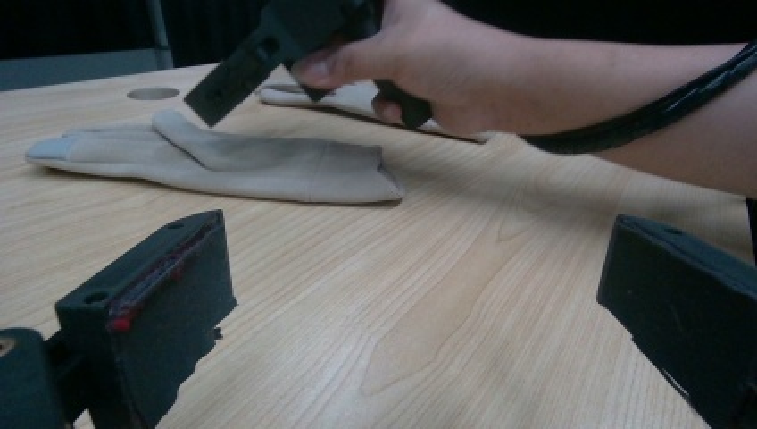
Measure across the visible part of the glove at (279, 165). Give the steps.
Physical size ≈ 23.2 cm
Opposite edges: (67, 132), (400, 185)
Size in pixels = √((400 - 67)² + (185 - 132)²) = 337 px
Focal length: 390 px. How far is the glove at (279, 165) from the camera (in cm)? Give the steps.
Distance = focal length × physical size / size in pixels = 390 × 23.2 / 337 = 26.8 cm
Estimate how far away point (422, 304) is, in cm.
18.2
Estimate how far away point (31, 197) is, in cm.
23.0
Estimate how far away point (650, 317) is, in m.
0.078
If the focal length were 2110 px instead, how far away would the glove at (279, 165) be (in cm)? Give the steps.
Distance = focal length × physical size / size in pixels = 2110 × 23.2 / 337 = 145.3 cm
